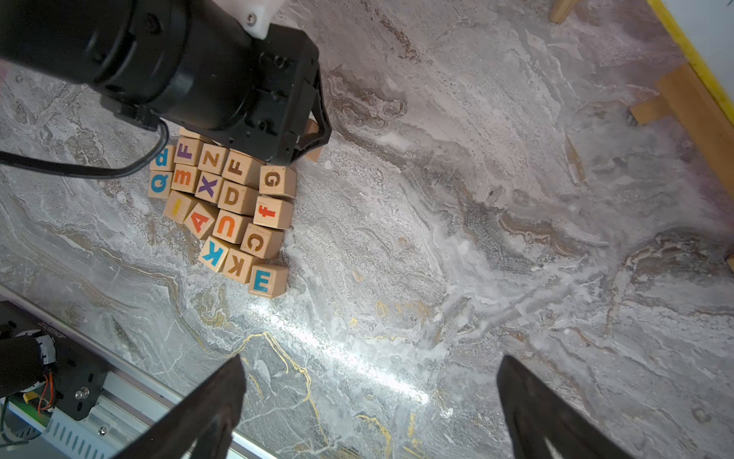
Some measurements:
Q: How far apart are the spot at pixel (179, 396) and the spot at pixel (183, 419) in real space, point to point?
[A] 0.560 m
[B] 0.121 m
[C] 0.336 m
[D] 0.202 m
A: [C] 0.336 m
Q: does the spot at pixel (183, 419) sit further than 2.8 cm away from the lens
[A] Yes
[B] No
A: [A] Yes
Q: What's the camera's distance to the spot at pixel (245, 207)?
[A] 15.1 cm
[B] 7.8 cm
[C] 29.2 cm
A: [C] 29.2 cm
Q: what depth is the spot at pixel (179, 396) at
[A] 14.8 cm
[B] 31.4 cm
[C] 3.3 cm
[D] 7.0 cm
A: [B] 31.4 cm
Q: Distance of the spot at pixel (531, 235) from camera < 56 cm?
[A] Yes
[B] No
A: [A] Yes
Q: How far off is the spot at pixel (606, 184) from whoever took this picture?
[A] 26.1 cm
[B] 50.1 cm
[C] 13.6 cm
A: [A] 26.1 cm
